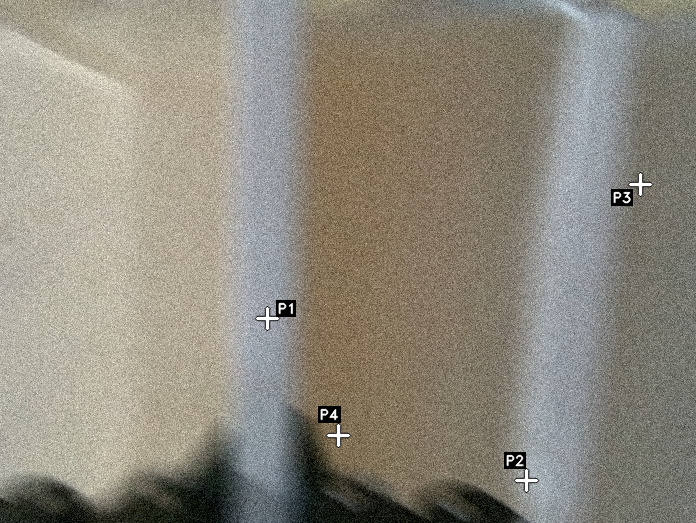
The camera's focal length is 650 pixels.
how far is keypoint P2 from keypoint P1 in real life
7.3 centimetres.

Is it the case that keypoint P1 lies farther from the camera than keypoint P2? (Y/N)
N.

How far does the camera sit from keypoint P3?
19.6 centimetres.

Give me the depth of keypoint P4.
28.5 centimetres.

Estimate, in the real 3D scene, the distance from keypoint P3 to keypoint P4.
16.1 centimetres.

